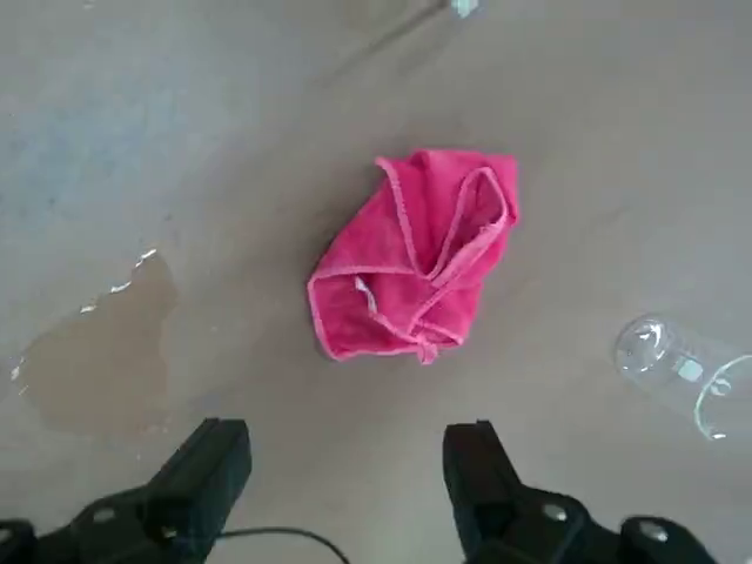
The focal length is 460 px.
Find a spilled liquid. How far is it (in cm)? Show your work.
Pixel: (103, 353)
Edges: (80, 311), (166, 421)
Size in pixels = √((166 - 80)² + (421 - 311)²) = 140 px
True size ≈ 10.3 cm
Depth = focal length × true size / size in pixels = 460 × 10.3 / 140 = 33.8 cm
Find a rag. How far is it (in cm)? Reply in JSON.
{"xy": [413, 255], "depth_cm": 33.5}
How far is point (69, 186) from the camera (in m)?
0.279
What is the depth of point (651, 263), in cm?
42.0
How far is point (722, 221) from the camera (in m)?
0.426
